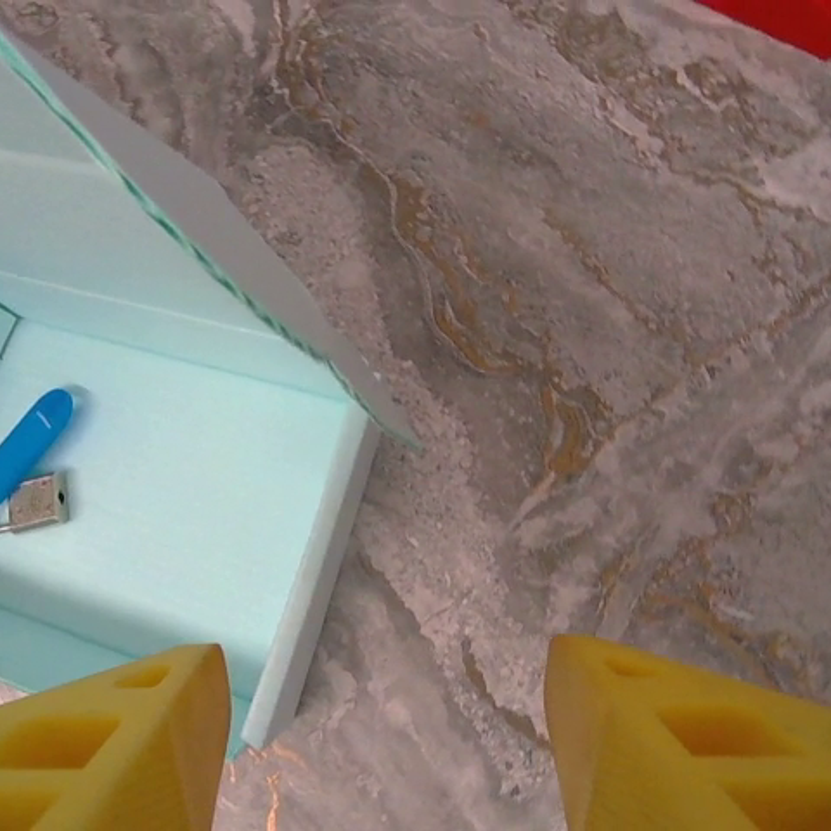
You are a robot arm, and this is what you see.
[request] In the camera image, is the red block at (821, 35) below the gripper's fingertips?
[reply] no
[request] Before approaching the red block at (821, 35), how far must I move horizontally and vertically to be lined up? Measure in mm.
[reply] right 148 mm, then up 92 mm
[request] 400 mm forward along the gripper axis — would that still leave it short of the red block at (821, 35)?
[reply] no
